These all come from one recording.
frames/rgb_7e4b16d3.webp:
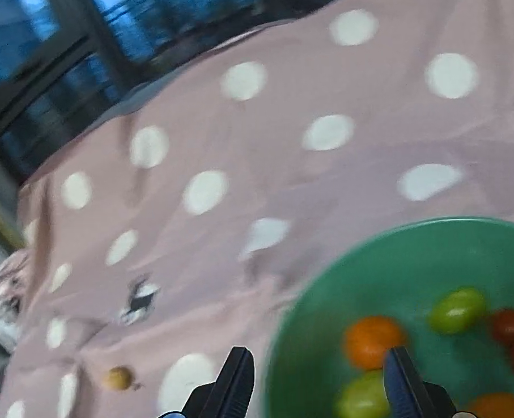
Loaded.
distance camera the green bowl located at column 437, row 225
20.6 centimeters.
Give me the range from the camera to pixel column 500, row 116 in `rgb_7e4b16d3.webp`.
35.9 centimeters.
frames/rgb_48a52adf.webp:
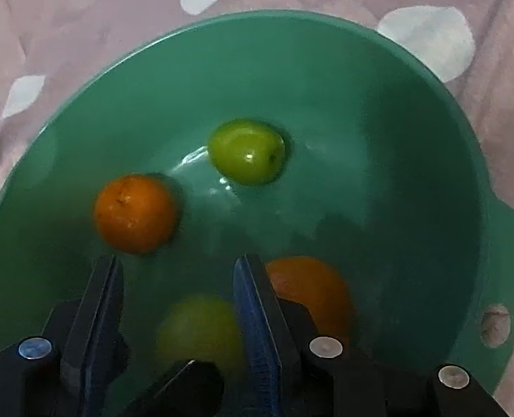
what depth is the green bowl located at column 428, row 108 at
14.1 centimeters.
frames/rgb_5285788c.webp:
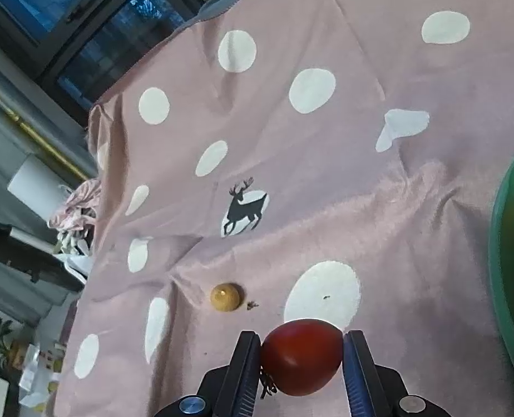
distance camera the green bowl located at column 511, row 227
13.1 centimeters.
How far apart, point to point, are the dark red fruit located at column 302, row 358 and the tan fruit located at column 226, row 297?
20.2 centimeters.
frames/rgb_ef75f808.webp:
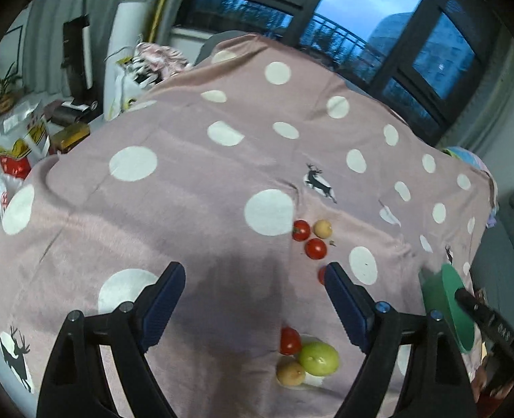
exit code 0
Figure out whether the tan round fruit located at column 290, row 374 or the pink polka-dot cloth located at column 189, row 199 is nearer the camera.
The tan round fruit.
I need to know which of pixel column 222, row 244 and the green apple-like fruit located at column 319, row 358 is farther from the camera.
Pixel column 222, row 244.
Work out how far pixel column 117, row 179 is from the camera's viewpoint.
20.8 centimeters.
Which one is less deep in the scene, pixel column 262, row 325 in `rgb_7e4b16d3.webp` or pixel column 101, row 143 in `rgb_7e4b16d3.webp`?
Pixel column 262, row 325 in `rgb_7e4b16d3.webp`.
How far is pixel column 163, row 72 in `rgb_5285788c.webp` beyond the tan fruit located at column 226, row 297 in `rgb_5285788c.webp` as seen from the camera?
26.6 centimeters.
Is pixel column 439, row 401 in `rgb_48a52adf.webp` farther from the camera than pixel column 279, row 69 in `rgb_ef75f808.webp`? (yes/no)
No.
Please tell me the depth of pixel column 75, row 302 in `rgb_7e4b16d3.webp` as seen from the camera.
52.8 centimeters.
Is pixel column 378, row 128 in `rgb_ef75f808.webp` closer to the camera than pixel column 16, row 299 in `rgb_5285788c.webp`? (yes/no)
Yes.
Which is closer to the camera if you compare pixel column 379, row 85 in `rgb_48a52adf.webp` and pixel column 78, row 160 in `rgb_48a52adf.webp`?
Pixel column 379, row 85 in `rgb_48a52adf.webp`.
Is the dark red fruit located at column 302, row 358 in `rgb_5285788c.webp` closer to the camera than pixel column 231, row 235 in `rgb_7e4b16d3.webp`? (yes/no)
Yes.
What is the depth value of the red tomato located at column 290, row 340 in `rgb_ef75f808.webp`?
15.6 centimeters.
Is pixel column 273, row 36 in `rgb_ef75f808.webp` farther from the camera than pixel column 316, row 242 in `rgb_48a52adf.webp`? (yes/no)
Yes.
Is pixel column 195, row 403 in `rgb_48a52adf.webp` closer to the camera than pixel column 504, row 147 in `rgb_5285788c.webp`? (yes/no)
Yes.
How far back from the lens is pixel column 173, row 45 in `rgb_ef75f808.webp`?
74.9 centimeters.
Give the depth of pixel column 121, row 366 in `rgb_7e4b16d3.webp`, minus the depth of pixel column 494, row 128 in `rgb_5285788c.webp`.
10.1 centimeters.
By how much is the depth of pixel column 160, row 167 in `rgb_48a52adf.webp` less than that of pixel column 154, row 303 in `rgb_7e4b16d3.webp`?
18.0 centimeters.
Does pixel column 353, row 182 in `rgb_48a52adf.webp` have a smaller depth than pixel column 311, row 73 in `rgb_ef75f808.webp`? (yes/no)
Yes.
